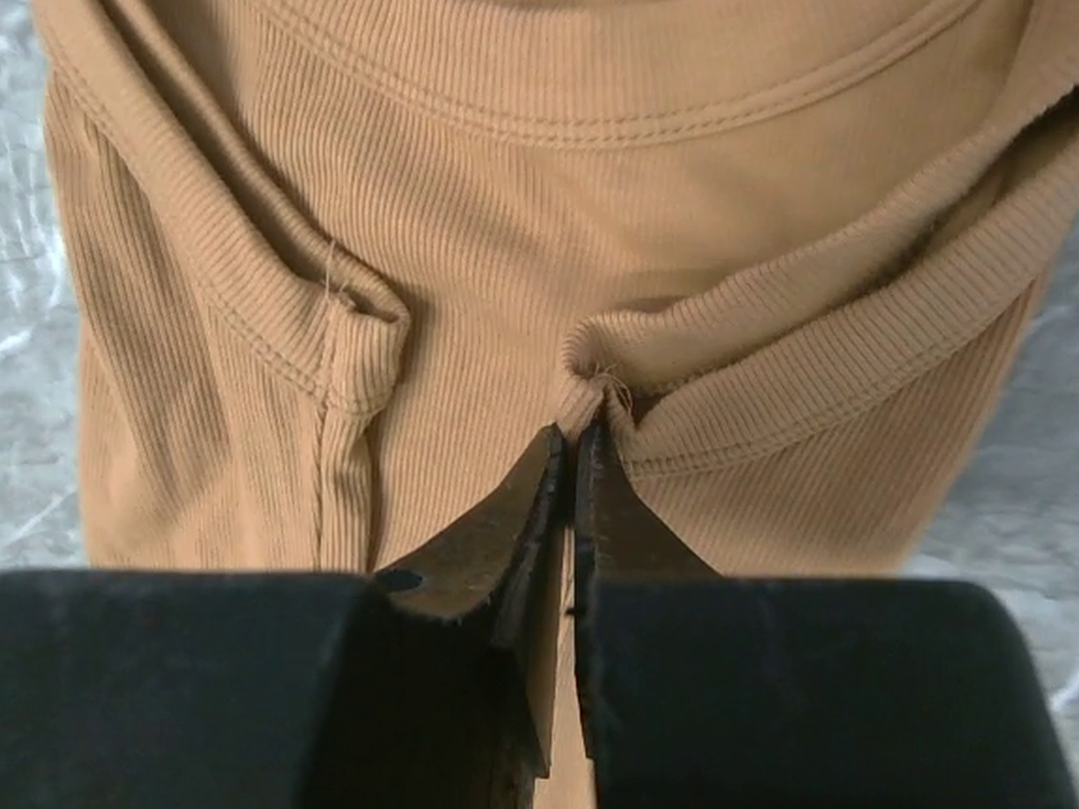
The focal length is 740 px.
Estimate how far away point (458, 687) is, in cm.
5.1
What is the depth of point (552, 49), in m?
0.132
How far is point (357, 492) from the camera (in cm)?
17.6
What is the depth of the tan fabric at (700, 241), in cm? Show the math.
True size ≈ 20.0 cm
Edges: (68, 241), (1061, 241)
Size in pixels = 1061 - 68 = 993 px
Distance = focal length · true size / size in pixels = 740 · 20.0 / 993 = 14.9 cm
